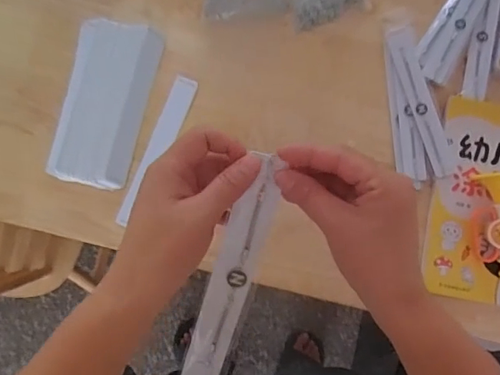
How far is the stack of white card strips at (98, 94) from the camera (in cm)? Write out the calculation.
Endpoints: (125, 23), (85, 185)
True size ≈ 20.4 cm
Size in the image = √((125 − 85)² + (185 − 23)²) = 167 px
Focal length ≈ 470 px
Distance = focal length × true size / size in the image = 470 × 20.4 / 167 = 57.4 cm
